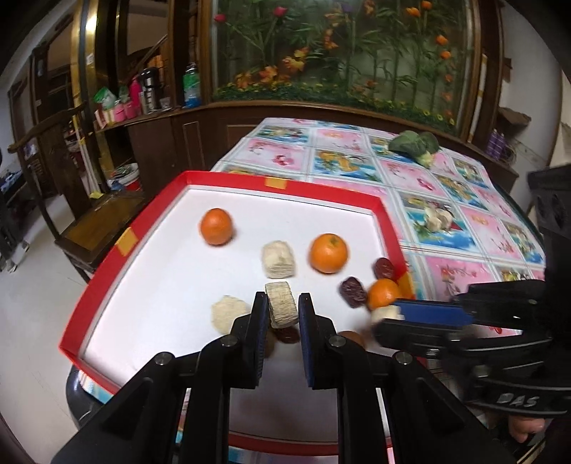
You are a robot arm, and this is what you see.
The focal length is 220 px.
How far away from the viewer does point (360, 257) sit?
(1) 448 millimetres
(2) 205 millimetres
(2)
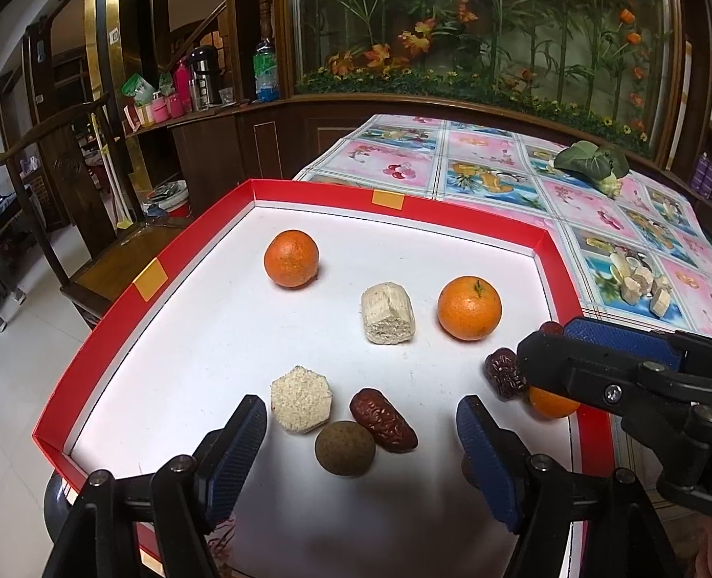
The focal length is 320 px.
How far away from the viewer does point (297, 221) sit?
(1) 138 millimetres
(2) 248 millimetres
(2)
